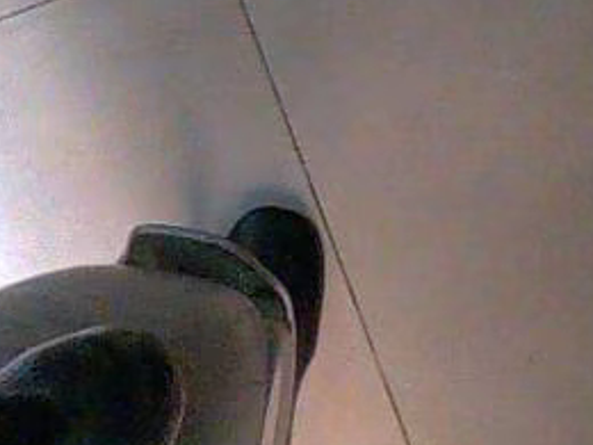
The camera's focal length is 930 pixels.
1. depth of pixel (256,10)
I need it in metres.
approx. 0.574 m
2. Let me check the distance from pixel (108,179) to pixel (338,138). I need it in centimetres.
approx. 14.4 cm
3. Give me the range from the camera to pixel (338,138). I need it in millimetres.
approx. 578 mm
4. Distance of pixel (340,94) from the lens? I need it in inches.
approx. 22.7 in
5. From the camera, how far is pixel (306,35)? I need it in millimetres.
approx. 574 mm
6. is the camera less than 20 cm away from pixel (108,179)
no
